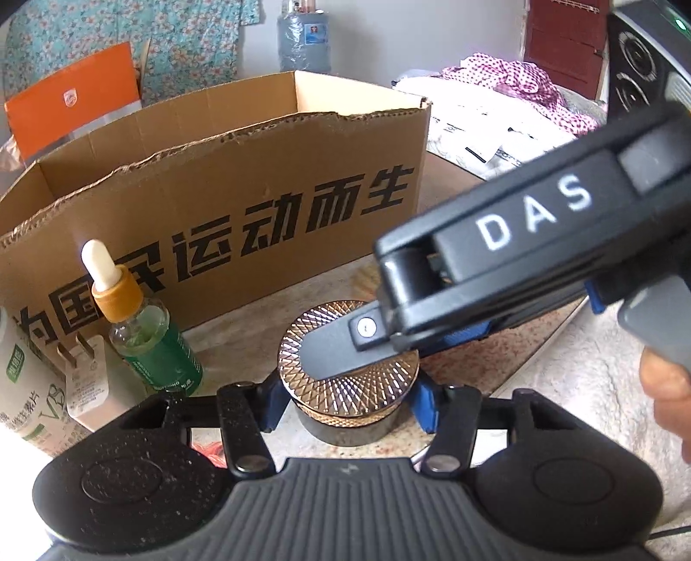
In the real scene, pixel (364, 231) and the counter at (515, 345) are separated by thirteen centimetres, point to point.
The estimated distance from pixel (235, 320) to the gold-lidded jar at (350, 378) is eleven centimetres.
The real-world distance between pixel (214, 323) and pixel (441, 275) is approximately seventeen centimetres.
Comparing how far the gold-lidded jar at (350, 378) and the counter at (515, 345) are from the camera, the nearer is the gold-lidded jar.
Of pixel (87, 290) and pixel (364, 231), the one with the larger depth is pixel (364, 231).
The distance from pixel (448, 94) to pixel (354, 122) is forty-seven centimetres.
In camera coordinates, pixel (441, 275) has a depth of seven centimetres.
